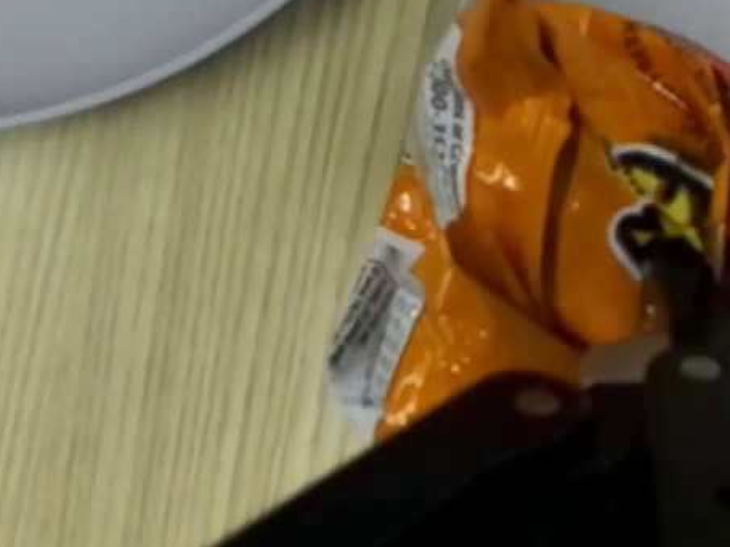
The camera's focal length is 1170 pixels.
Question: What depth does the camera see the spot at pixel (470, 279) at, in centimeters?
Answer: Approx. 17.0 cm.

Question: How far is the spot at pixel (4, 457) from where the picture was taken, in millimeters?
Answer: Approx. 284 mm.

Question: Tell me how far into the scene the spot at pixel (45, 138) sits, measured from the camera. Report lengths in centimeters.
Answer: Approx. 26.6 cm.

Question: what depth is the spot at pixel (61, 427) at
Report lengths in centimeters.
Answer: Approx. 28.1 cm.

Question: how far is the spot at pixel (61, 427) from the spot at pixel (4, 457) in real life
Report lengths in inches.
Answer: Approx. 0.6 in.

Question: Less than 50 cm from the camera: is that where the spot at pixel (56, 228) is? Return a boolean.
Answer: True

